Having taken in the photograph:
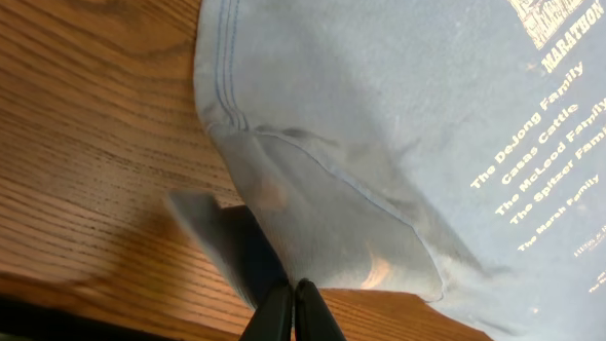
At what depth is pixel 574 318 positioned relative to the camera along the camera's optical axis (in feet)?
1.128

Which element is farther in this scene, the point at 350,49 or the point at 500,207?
the point at 500,207

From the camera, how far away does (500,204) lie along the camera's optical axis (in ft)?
0.886

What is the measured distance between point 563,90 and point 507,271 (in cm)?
15.7

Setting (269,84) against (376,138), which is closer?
(269,84)

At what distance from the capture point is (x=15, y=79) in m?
0.169

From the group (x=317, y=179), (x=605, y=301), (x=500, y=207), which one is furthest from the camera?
(x=605, y=301)

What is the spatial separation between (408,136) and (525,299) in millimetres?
221

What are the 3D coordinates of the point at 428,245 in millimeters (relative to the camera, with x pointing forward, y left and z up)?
(263, -99, -60)

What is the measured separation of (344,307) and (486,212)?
0.139 metres

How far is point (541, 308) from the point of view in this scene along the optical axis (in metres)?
0.327

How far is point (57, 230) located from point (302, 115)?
16.9 centimetres

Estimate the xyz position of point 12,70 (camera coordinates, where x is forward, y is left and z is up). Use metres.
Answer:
(0.167, 0.149, 0.051)

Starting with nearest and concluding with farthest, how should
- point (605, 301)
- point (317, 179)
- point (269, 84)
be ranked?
1. point (269, 84)
2. point (317, 179)
3. point (605, 301)

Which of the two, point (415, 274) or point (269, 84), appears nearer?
point (269, 84)

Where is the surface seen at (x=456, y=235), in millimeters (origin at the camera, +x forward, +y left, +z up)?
(267, -122, -52)

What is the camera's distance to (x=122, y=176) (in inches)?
7.85

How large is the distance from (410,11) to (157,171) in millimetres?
180

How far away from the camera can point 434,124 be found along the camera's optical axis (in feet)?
0.754

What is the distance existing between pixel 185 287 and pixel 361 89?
0.184 m

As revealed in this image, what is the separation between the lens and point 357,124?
0.710ft

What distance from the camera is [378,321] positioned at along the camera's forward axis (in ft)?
0.965

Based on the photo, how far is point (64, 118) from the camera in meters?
0.181
